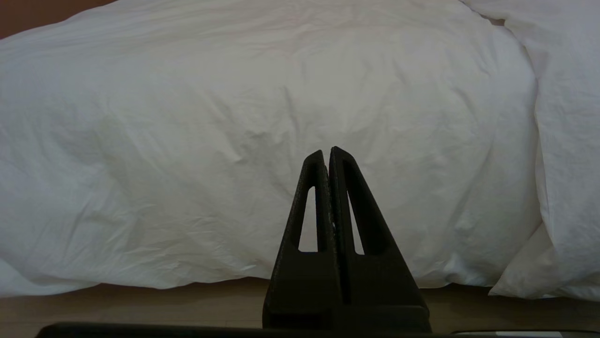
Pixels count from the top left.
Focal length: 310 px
Prompt: Give me the depth of pixel (26, 315). Use cm. Number only.
Response: 63.9

Prompt: Is pixel (63, 154) more distant from the camera than 70 cm? Write 1 for yes and 0 for no.
Response: 0

Prompt: Determine whether pixel (16, 95) is positioned at a distance of less than 33 cm from the camera. Write 1 for yes and 0 for no.
Response: 0

Prompt: Tell me by how much pixel (246, 27) is farther from the camera than pixel (80, 52). Use cm. Number only.
Response: 9.1

Prompt: How far is pixel (88, 234) from where the picture was taken in cm? Number only.
Response: 53.5

